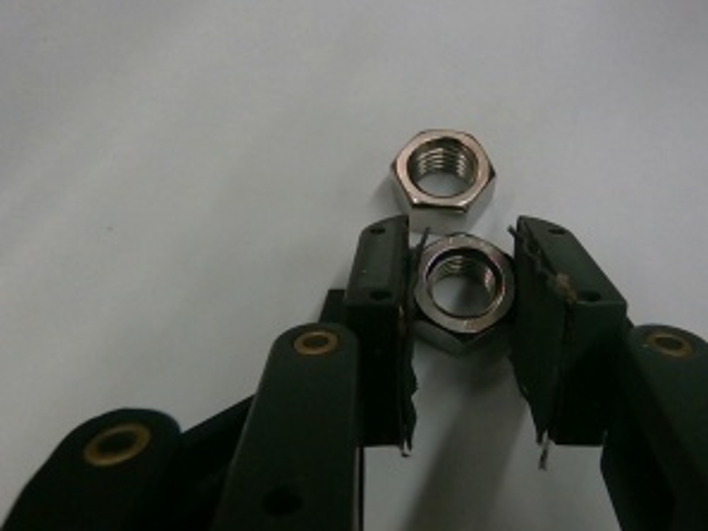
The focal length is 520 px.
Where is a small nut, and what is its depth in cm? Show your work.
Location: (446, 154)
Edge pixels: (421, 135), (465, 223)
Size in the image = sqrt((465 - 421)^2 + (223 - 135)^2) = 98 px
True size: about 2.0 cm
Depth = focal length * true size / size in the image = 520 * 2.0 / 98 = 10.6 cm
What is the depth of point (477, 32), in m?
0.147
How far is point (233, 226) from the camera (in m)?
0.122
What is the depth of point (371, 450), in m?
0.100
